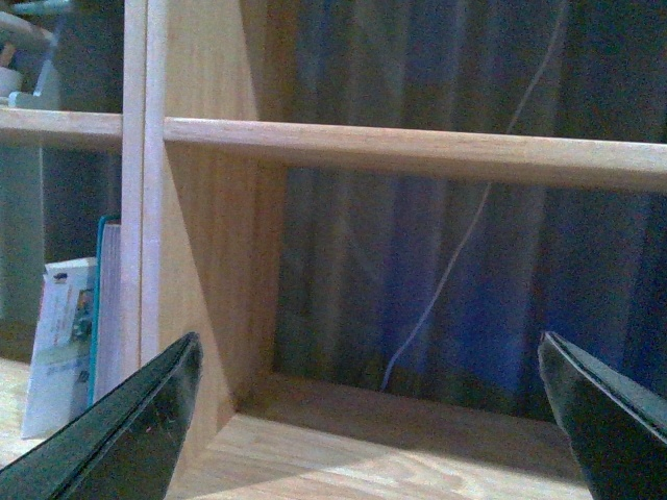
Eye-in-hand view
[INFO] nearer the camera, the spot at pixel 360,153 or the spot at pixel 448,195: the spot at pixel 360,153
[INFO] nearer item, the spot at pixel 414,240 vs the spot at pixel 557,366: the spot at pixel 557,366
[INFO] more remote of the spot at pixel 558,145 and the spot at pixel 205,235: the spot at pixel 205,235
[INFO] the spot at pixel 571,82 distance from viewpoint: 22.0 inches
[INFO] distance from the spot at pixel 448,195 to the spot at pixel 558,145: 14.9 inches
[INFO] the spot at pixel 557,366 to the spot at pixel 205,235 straight line: 14.2 inches
